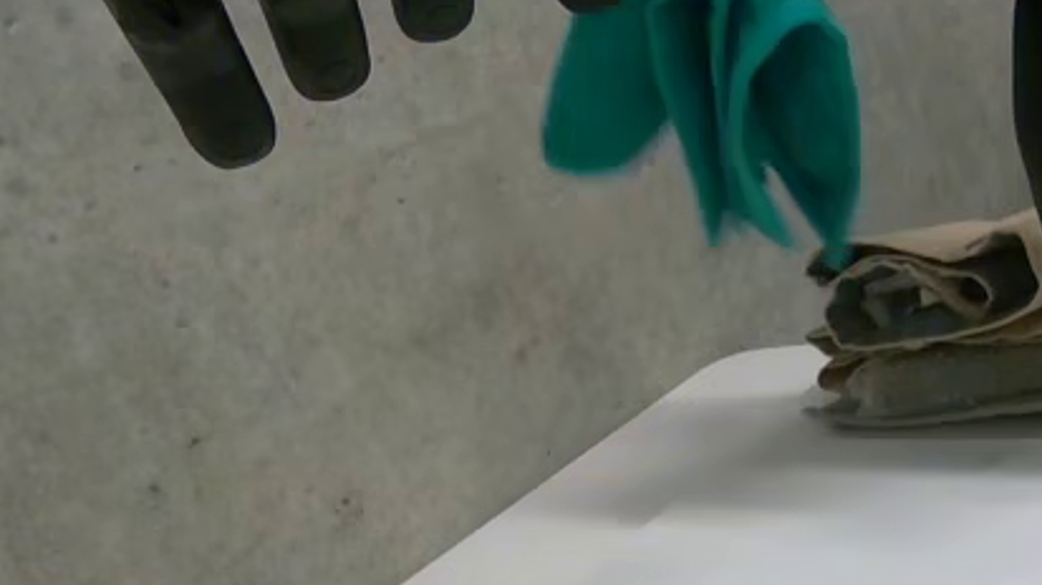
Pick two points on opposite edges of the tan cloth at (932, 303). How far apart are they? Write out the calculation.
True size ≈ 12.2 cm
Endpoints: (920, 230), (952, 419)
Size in pixels = √((952 − 920)² + (419 − 230)²) = 192 px
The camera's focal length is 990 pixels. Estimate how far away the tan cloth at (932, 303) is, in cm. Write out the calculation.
Depth = focal length × true size / size in pixels = 990 × 12.2 / 192 = 62.9 cm
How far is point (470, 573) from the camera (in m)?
0.720
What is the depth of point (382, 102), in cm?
76.2
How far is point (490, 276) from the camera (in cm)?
82.5
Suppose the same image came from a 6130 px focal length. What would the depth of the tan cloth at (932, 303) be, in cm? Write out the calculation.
Depth = focal length × true size / size in pixels = 6130 × 12.2 / 192 = 389.5 cm
